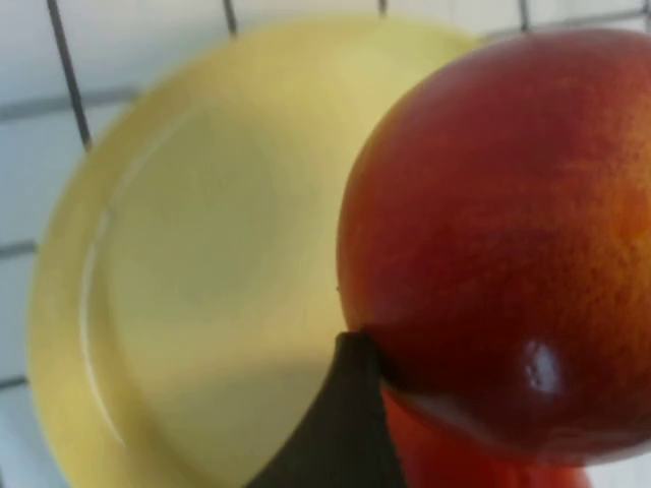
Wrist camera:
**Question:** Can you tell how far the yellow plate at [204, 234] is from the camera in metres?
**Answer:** I'd say 0.204 m.

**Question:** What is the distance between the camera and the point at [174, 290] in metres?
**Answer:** Estimated at 0.204 m.

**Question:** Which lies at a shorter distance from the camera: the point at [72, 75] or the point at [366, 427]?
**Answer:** I'd say the point at [366, 427].

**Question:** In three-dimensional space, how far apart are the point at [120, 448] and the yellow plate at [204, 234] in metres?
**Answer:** They're about 0.075 m apart.

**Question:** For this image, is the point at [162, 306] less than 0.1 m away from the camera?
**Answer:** No

